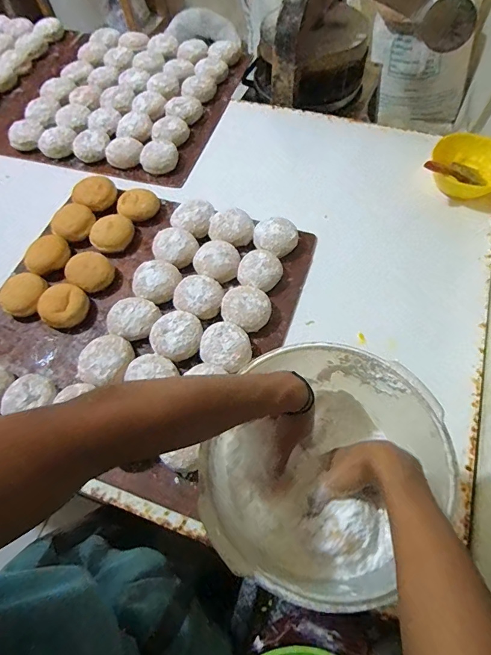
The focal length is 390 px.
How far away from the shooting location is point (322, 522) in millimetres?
418

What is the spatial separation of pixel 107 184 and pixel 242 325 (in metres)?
0.462

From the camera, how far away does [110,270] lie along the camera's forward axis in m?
0.779

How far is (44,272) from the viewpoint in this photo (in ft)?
2.686

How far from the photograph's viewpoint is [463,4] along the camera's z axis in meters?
0.872

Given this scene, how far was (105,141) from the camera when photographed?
96.4 cm

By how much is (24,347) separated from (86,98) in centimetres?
69.8

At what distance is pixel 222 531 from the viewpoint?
14.36 inches

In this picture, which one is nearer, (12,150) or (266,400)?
(266,400)

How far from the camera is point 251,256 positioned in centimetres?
75.7

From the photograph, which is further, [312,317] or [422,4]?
[422,4]

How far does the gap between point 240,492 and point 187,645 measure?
0.170 meters

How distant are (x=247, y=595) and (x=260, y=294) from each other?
0.481m

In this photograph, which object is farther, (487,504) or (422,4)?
(422,4)

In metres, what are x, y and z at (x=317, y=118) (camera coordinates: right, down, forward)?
(0.185, -0.536, 1.007)

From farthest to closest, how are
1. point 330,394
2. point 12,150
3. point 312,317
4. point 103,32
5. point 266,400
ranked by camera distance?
point 103,32
point 12,150
point 312,317
point 330,394
point 266,400

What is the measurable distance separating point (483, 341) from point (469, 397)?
113 mm

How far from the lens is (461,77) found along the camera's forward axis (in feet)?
4.759

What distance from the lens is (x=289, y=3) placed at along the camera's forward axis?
35.00 inches

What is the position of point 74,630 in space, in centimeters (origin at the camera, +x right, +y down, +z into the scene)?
(-13.0, 23.0, 29.8)

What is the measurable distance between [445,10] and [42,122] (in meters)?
0.999

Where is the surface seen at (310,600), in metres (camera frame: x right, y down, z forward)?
(0.056, 0.234, 0.337)

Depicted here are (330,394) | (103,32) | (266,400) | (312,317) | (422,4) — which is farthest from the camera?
(103,32)
